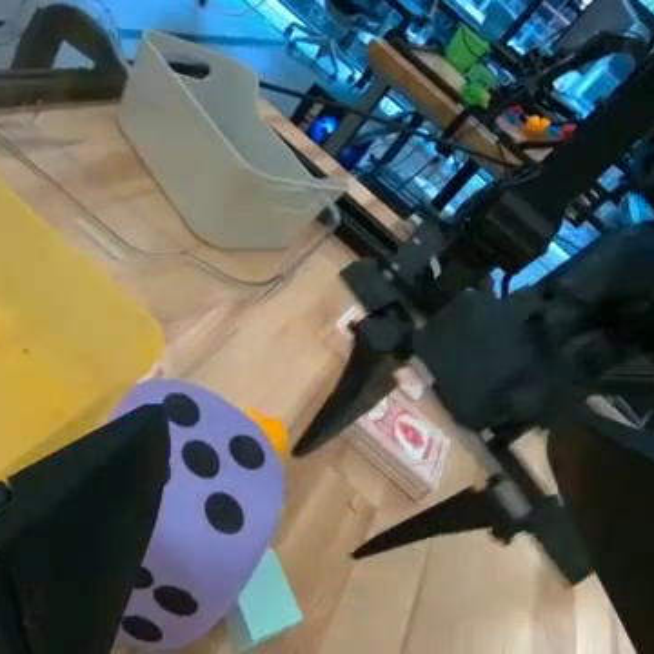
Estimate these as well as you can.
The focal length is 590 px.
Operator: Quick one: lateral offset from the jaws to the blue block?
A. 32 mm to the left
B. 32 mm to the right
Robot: A
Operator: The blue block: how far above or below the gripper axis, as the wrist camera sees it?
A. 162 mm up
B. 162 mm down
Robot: B
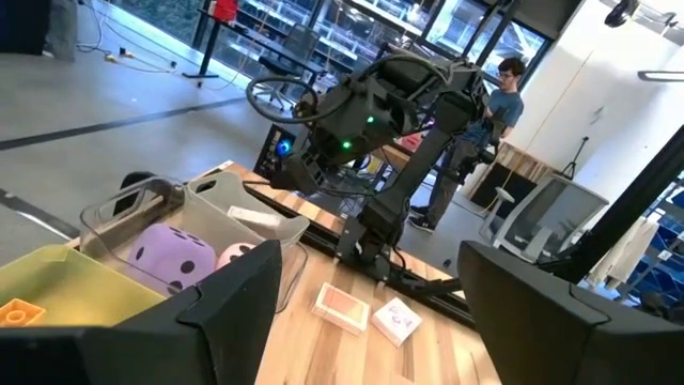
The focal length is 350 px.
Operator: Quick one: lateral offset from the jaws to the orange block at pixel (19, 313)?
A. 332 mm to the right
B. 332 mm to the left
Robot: B
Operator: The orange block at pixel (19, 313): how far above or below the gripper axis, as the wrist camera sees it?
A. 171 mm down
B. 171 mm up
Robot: A
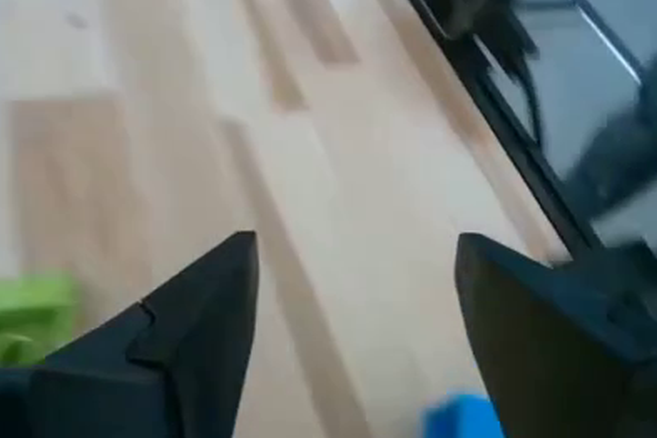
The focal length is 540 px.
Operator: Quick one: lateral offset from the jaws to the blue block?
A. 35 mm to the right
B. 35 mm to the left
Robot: A
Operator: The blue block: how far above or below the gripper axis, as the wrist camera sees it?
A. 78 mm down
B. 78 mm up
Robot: A
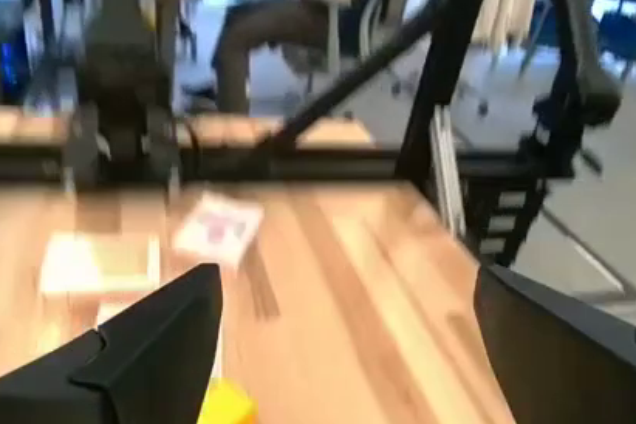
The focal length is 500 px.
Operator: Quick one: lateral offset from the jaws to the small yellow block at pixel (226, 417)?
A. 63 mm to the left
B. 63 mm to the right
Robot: A
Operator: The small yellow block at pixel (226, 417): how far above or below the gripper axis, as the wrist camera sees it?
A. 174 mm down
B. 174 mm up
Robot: A
